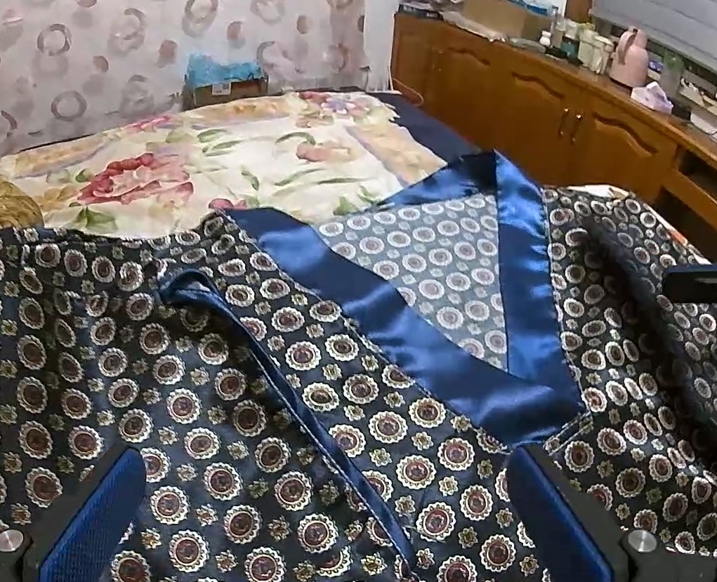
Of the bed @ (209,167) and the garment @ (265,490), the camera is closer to the garment.
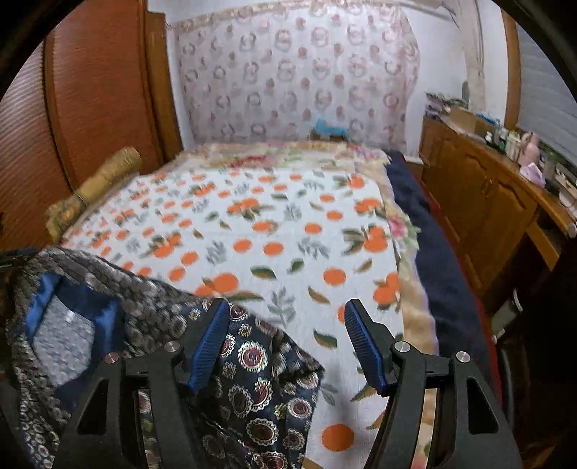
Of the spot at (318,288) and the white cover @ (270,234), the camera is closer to the spot at (318,288).
